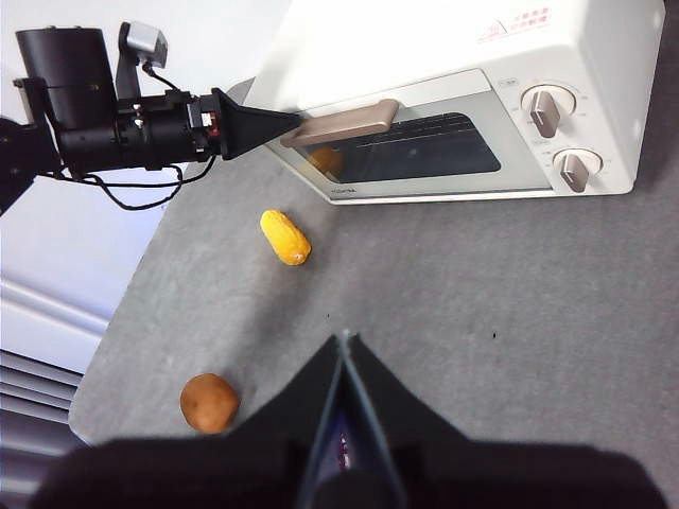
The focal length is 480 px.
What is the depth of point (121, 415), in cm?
76.3
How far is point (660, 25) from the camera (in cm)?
44.5
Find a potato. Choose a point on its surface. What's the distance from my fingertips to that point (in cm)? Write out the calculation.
Where the fingertips would meet: pixel (347, 345), depth ~ 13.4 cm
Potato: pixel (208, 402), depth ~ 58.5 cm
Ahead = object depth - fingertip depth = 58.5 - 13.4 = 45.1 cm
Right of the fingertips ~ -17.0 cm
Down from the fingertips ~ 15.6 cm
Total distance = sqrt(ahead**2 + right**2 + down**2) = sqrt(45.1**2 + (-17.0)**2 + 15.6**2) = 50.7 cm
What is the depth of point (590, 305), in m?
0.413
